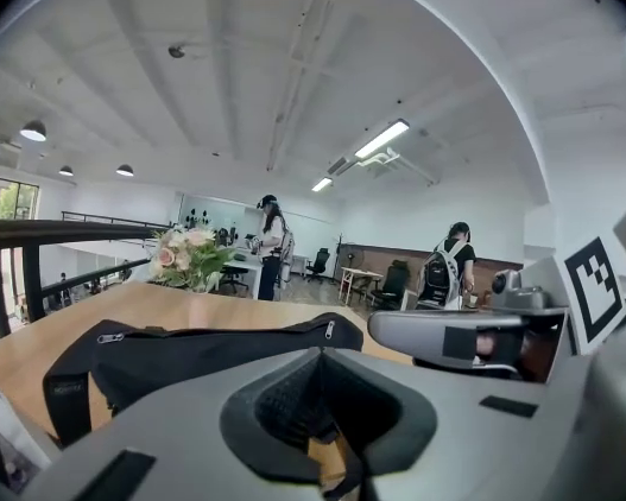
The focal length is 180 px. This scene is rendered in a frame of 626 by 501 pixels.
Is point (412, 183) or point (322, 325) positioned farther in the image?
point (412, 183)

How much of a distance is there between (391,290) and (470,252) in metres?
2.435

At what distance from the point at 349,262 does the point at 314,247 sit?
1370mm

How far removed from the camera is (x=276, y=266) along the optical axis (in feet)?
7.235

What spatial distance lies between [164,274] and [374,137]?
9.857ft

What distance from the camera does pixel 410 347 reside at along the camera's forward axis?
0.094 metres

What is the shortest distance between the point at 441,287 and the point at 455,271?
16.7 cm

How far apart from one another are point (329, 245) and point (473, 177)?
4338 millimetres

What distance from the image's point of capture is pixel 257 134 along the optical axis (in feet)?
13.011

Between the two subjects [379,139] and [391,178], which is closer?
[379,139]

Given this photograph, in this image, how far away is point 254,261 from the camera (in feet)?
7.700

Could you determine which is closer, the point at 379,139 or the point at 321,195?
the point at 379,139

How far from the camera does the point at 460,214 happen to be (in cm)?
243.7

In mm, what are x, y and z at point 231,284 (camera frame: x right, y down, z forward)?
(-1609, 650, 3293)

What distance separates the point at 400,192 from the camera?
376.4cm

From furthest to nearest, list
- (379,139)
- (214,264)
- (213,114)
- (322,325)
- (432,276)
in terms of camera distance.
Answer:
(213,114) → (379,139) → (432,276) → (214,264) → (322,325)

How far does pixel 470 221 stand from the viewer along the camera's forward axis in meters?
2.250

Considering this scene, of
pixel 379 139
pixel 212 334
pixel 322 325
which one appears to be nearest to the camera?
pixel 212 334

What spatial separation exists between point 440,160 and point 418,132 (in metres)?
0.958

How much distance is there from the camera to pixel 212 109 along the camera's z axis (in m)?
3.058

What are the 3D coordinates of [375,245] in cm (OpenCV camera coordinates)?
(154.8, -14.3, 426.1)

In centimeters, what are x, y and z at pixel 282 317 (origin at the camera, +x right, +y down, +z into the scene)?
(-13.1, 28.1, 71.3)

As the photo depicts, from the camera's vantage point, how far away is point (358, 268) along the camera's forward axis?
15.551 ft
